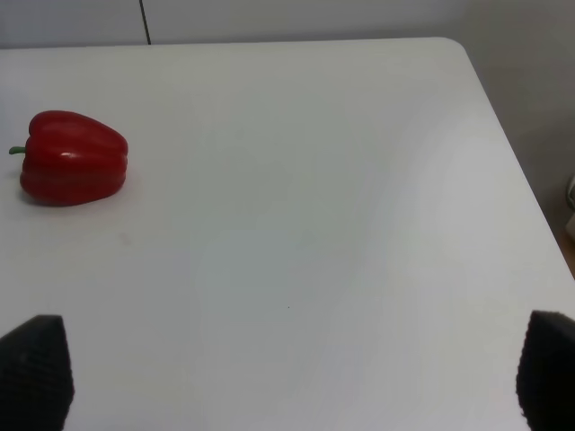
**From where this photo was taken, how far away is pixel (250, 53)?
Options: 0.32 m | 0.66 m | 0.15 m**
0.66 m

**Depth to pixel (514, 78), please.
Options: 0.36 m | 0.52 m | 0.76 m | 0.25 m**
0.76 m

**Which of these two is further from the camera: pixel (293, 145), pixel (524, 313)?
Options: pixel (524, 313) | pixel (293, 145)**
pixel (293, 145)

**How far off is pixel (325, 134) from whoever took this picture?
Options: 0.37 m | 0.56 m | 0.24 m**
0.56 m

**Could you work out the distance between pixel (293, 145) and pixel (249, 262)?
Options: 0.33 m | 0.15 m | 0.07 m | 0.03 m**
0.15 m

